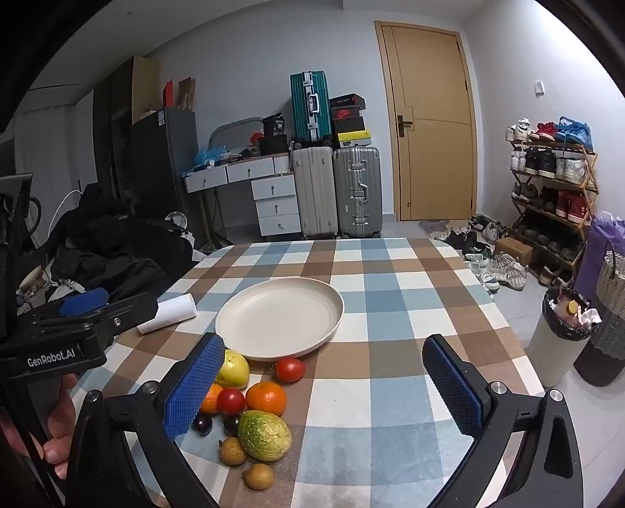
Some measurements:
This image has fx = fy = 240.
By my estimate, point (463,118) is 1.9m from the camera.
Of the pair point (261,431) and point (420,176), the one farther out is point (420,176).
The scene depth at point (469,127) is 1.9m.
Point (400,182) lies at roughly 2.2m from the camera.
Point (173,179) is at a depth of 1.7m.
Point (173,179) and point (463,118) are 3.0m apart.
The camera is separated from point (199,298) by 0.4m.
